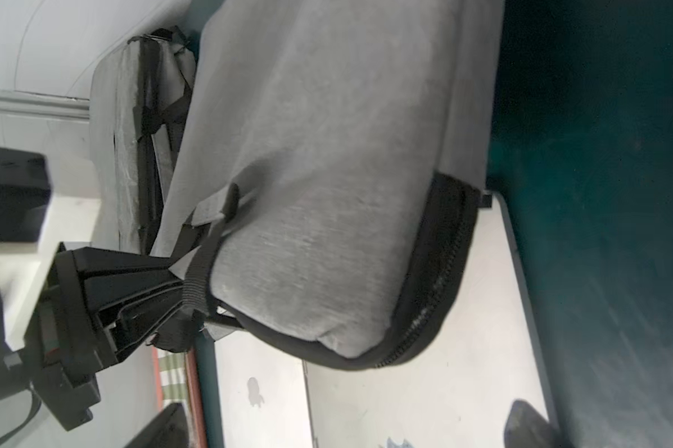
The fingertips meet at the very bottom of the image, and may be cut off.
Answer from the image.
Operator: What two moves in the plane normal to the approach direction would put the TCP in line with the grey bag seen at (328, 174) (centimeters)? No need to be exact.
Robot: left 1, up 3
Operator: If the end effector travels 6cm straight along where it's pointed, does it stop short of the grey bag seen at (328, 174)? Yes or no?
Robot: Yes
